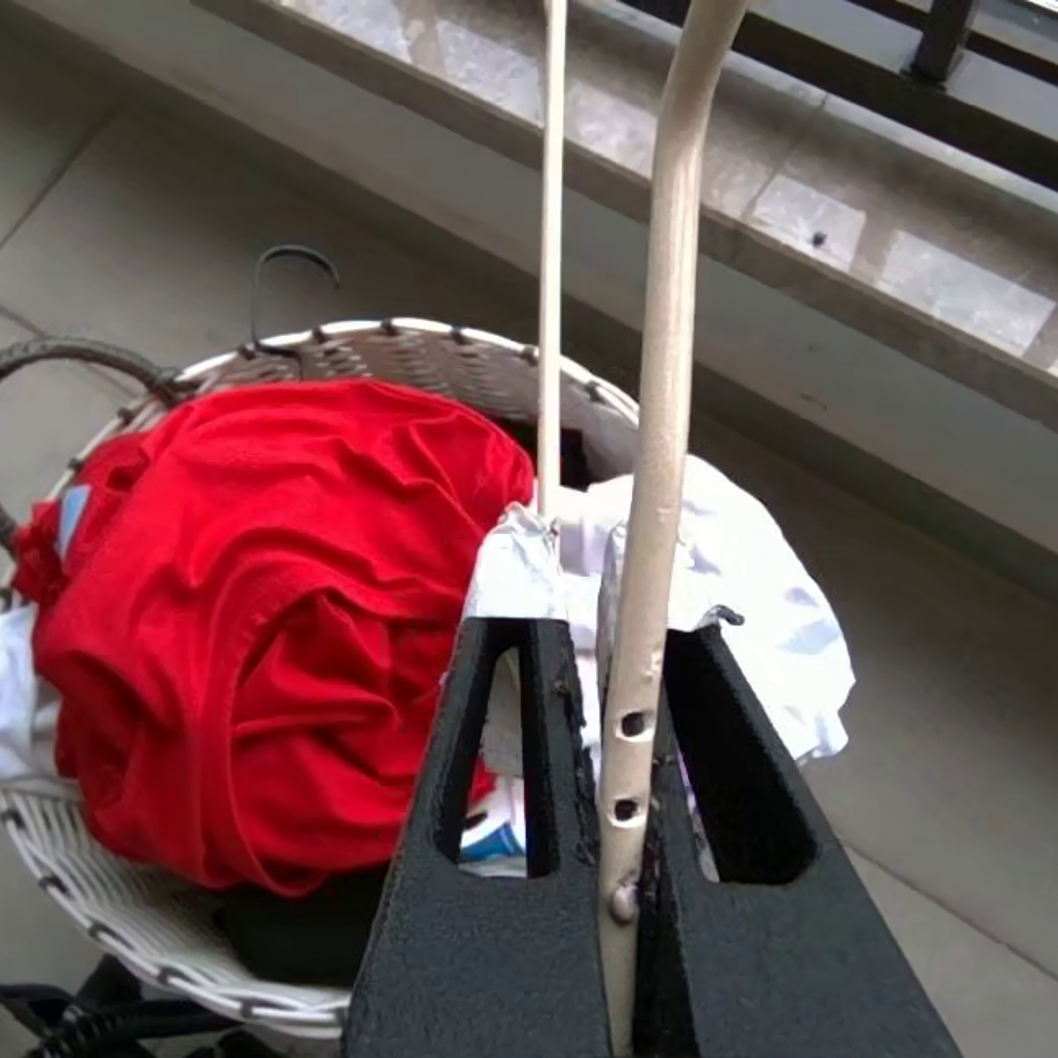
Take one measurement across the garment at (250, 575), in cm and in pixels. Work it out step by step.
Real span ~ 22.6 cm
Opposite edges: (141, 860), (325, 382)
Span in pixels = sqrt((325 - 141)**2 + (860 - 382)**2) = 512 px
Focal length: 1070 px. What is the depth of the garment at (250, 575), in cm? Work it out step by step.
Distance from the camera = focal length * real span / span in pixels = 1070 * 22.6 / 512 = 47.2 cm
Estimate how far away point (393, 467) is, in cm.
48.2
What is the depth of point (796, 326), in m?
0.657
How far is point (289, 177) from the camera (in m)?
0.956
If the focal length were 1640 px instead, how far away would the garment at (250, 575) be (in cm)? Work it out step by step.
Distance from the camera = focal length * real span / span in pixels = 1640 * 22.6 / 512 = 72.4 cm
